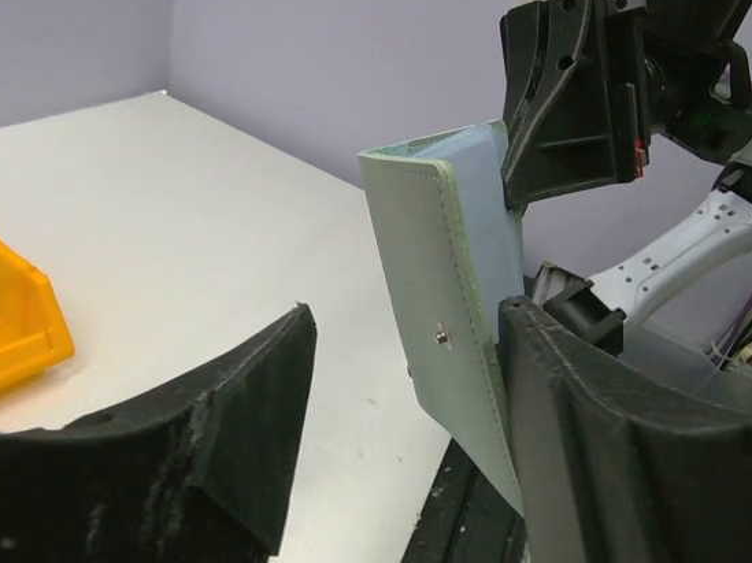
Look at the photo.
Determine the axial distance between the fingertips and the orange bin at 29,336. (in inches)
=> 5.1 in
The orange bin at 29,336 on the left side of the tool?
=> yes
